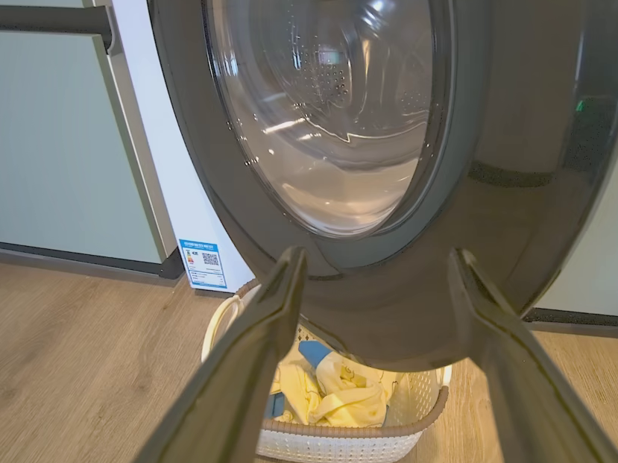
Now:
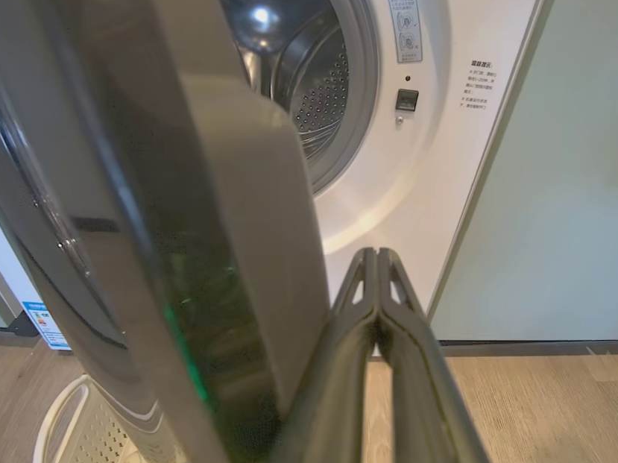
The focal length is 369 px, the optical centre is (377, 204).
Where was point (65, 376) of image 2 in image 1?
[201, 311]
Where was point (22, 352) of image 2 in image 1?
[165, 290]
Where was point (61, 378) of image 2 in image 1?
[198, 312]
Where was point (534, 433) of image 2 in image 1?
out of view
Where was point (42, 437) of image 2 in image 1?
[208, 335]
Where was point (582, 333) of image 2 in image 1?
out of view
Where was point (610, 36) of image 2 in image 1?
out of view
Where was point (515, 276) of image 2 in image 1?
out of view
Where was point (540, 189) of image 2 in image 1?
out of view
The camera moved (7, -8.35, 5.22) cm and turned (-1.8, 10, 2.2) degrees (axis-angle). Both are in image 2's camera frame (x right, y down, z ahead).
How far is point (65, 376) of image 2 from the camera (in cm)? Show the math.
In image 1: (201, 311)
Lens distortion: too large to triangulate
Estimated depth ≈ 56.6 cm
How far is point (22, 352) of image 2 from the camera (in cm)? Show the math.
In image 1: (165, 290)
Lens distortion: too large to triangulate
Estimated depth ≈ 58.3 cm
